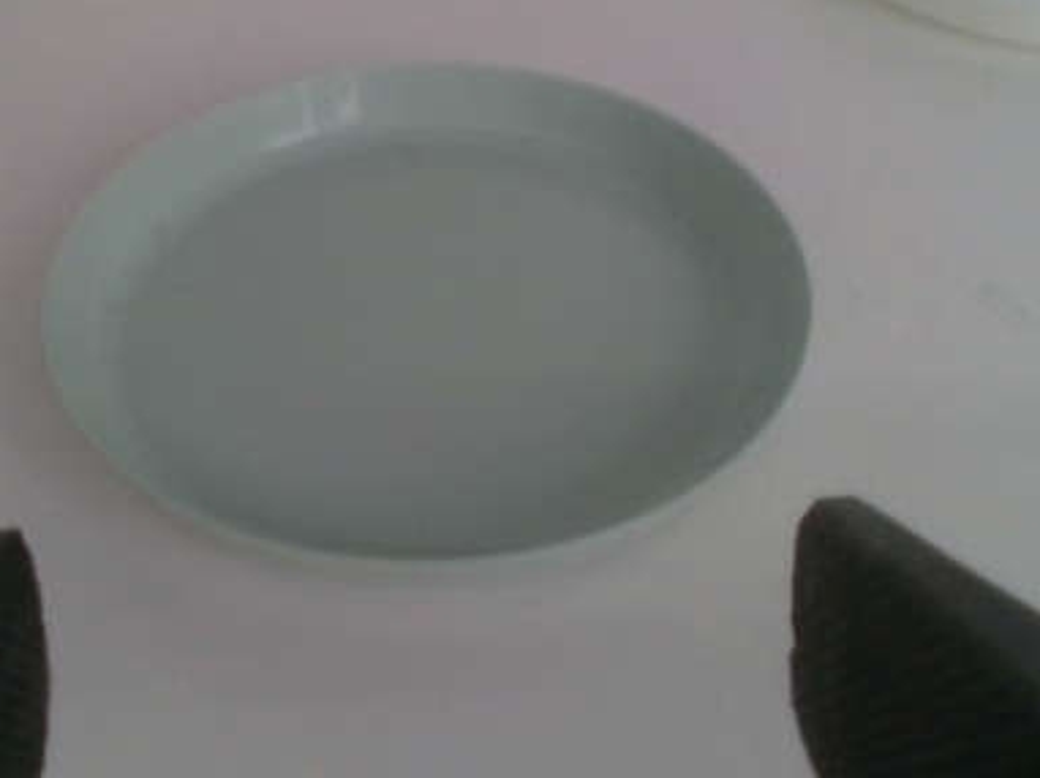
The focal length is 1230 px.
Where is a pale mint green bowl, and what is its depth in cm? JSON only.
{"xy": [428, 289], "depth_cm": 33.2}
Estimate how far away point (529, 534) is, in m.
0.271
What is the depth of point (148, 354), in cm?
31.6
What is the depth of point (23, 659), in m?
0.111
